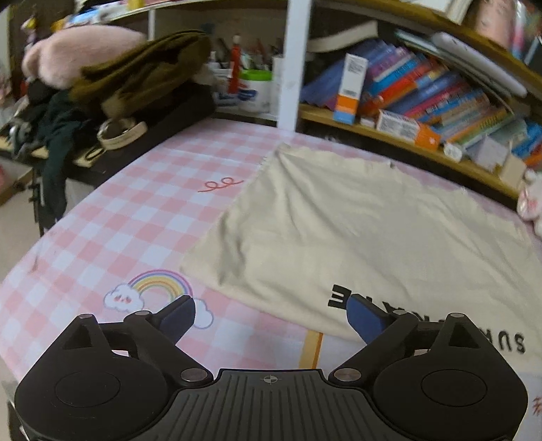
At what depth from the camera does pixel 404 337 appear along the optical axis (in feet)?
0.241

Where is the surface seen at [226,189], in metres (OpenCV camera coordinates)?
(-0.060, -0.042, 0.347)

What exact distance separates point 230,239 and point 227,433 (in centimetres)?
21.9

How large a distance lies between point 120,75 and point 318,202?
39.3 centimetres

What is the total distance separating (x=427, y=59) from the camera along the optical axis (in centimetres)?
41.3

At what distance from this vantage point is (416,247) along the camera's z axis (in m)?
0.288

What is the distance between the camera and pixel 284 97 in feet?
1.631

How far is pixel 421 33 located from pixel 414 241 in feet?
1.514

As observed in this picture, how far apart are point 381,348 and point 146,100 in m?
0.463

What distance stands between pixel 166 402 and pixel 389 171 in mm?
429

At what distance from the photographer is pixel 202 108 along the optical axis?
0.549m

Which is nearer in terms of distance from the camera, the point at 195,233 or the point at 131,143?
the point at 195,233

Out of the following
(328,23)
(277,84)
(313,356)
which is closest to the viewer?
(313,356)

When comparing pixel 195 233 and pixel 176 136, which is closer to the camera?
pixel 195 233

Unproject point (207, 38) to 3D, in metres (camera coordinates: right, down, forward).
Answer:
(-0.118, -0.343, 0.395)

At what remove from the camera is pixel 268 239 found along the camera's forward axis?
26.2cm

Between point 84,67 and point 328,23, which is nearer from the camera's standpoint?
point 84,67

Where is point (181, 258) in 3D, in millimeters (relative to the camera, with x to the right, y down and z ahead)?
(-89, 37, 248)

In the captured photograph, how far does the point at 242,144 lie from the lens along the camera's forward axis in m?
0.462

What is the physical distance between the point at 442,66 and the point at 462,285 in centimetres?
47.0

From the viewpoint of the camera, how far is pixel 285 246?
0.259 meters

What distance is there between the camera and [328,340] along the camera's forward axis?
7.71 inches

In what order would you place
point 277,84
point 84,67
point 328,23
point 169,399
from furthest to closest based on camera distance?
1. point 277,84
2. point 328,23
3. point 84,67
4. point 169,399
